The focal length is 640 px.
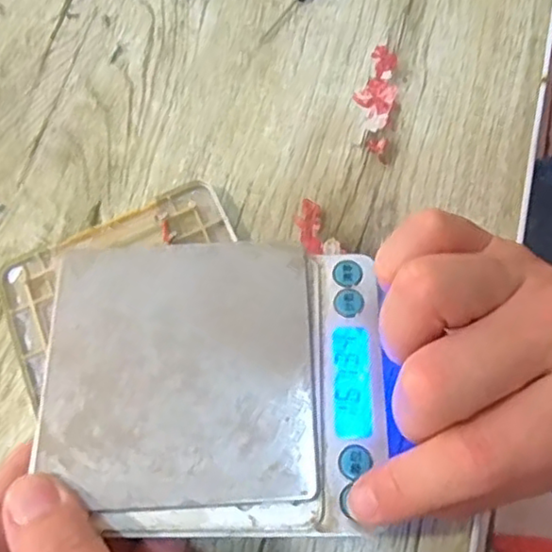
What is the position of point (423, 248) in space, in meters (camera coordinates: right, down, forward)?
(0.049, -0.009, 0.211)

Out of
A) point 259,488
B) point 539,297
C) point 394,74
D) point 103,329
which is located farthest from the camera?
point 394,74

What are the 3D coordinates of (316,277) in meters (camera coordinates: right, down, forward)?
(0.016, 0.001, 0.256)

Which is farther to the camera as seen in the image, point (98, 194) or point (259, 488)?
point (98, 194)

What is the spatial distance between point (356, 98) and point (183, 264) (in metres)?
0.129

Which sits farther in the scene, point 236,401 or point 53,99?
point 53,99

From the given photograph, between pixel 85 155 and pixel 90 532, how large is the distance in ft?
0.598

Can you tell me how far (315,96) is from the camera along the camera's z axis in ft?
1.051

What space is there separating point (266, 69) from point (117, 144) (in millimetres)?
86

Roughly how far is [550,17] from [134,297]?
10.07 inches

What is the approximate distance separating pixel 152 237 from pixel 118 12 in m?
0.144

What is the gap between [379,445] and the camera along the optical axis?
0.230m

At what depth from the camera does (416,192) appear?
0.986ft

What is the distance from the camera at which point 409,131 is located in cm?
30.9

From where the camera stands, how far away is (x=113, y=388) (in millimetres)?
243

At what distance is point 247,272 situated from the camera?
0.256 meters

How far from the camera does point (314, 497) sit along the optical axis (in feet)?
0.729

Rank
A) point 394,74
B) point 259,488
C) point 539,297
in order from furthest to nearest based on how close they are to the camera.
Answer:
point 394,74 > point 259,488 > point 539,297

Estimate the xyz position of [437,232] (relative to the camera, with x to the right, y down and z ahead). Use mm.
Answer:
(54, -15, 211)

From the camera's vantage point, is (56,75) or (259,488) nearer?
(259,488)

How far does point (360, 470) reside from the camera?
22.7 centimetres

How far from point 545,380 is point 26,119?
274 millimetres

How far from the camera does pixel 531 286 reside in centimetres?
20.5
